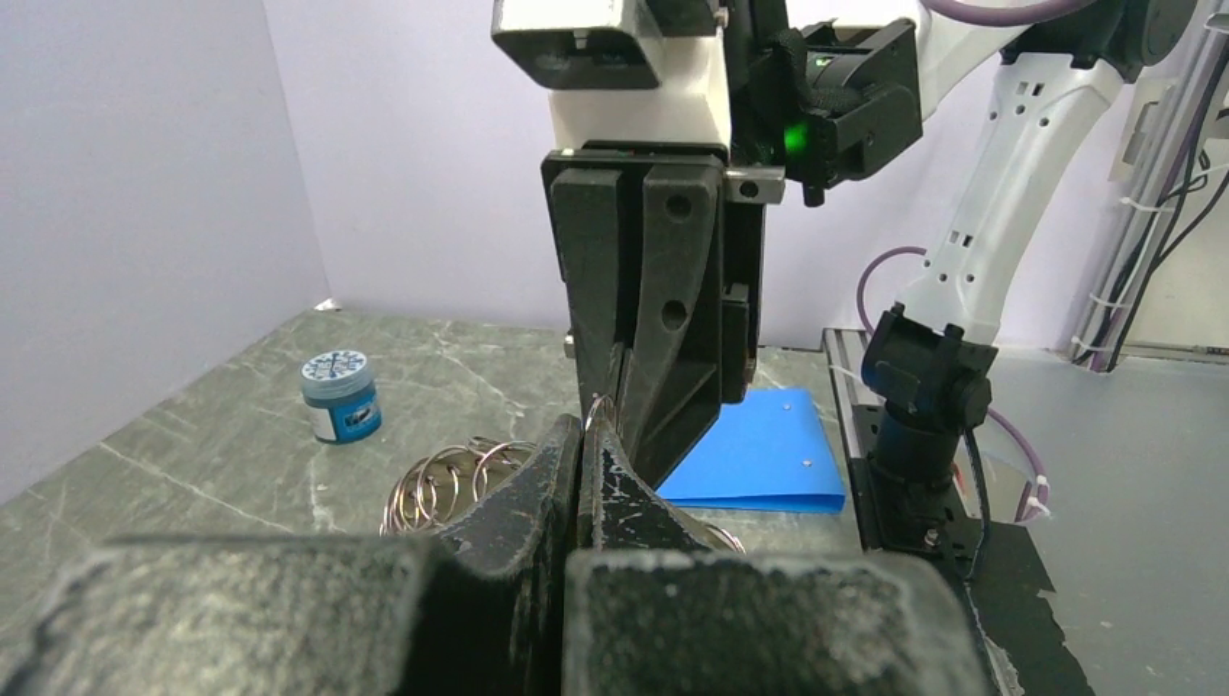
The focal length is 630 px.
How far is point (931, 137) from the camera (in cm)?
67.6
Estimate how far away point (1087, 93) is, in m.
0.388
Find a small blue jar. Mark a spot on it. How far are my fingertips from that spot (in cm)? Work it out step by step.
Where the fingertips would meet: pixel (587, 425), depth ≈ 14.9 cm
Small blue jar: pixel (335, 376), depth ≈ 57.8 cm
Ahead = object depth − fingertip depth = 57.8 − 14.9 = 42.9 cm
Right of the fingertips ≈ -25.1 cm
Down from the fingertips ≈ 0.5 cm
Total distance = √(ahead² + right² + down²) = √(42.9² + (-25.1)² + 0.5²) = 49.7 cm
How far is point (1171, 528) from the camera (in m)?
0.487
